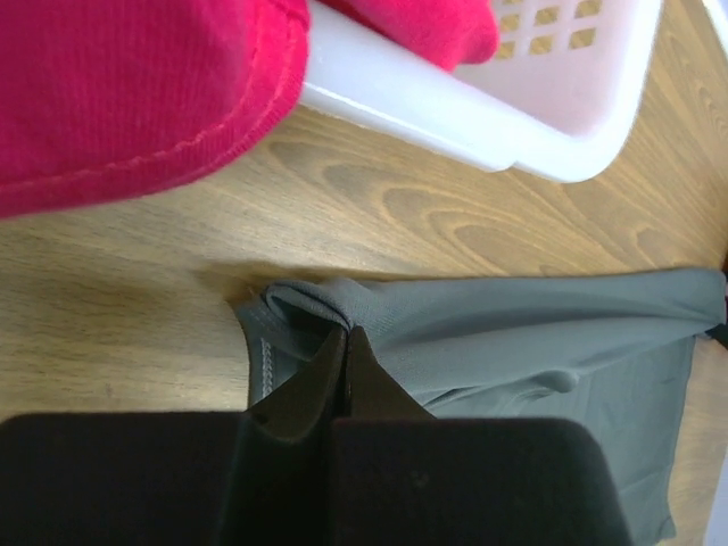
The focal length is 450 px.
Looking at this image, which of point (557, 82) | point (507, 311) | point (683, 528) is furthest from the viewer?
point (683, 528)

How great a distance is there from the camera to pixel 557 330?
32.0cm

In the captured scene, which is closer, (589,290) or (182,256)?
(182,256)

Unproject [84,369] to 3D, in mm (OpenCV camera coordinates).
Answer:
(-99, 32, 154)

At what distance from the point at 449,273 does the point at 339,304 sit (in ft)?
0.28

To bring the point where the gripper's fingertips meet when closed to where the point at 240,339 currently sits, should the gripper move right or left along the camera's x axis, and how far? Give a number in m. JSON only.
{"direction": "left", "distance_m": 0.047}

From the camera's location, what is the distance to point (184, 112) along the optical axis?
0.05 m

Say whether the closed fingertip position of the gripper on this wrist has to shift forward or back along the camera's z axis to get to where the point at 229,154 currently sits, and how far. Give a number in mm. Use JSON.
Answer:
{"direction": "back", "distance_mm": 91}

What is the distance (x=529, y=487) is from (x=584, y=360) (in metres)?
0.36

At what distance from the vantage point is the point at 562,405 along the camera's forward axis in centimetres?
36.1

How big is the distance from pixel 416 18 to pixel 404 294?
162 millimetres

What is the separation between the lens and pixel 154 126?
0.149 ft

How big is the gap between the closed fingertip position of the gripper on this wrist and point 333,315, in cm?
4.0

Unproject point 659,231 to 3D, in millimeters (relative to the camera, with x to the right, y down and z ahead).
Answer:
(288, -46, 434)

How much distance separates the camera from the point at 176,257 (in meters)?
0.17

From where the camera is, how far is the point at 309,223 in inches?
7.85

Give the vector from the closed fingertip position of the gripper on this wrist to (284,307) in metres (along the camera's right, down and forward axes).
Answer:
(-0.028, -0.006, 0.038)

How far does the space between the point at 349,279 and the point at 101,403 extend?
0.370ft

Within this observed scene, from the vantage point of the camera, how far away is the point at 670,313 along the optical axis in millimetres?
450

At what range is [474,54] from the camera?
0.11 m

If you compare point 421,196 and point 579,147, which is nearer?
point 579,147

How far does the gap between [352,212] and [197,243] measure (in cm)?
7.3

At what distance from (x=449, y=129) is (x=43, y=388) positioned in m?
0.15

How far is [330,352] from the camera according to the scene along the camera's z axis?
0.379ft

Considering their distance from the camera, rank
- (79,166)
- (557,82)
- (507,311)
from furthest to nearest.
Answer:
(507,311) > (557,82) > (79,166)

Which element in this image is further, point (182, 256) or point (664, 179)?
point (664, 179)

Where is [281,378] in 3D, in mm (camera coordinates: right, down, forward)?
(-37, 43, 191)
